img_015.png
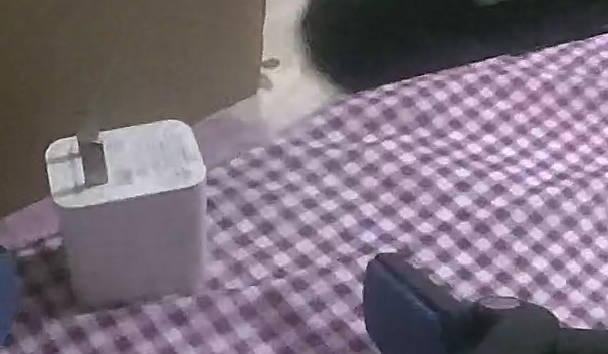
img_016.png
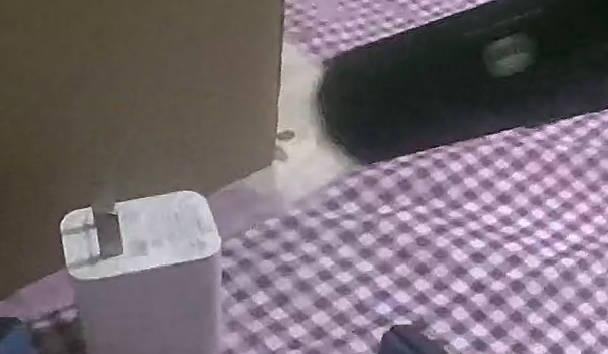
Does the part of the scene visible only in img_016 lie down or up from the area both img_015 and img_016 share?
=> Up
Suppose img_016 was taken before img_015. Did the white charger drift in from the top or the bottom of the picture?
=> The bottom
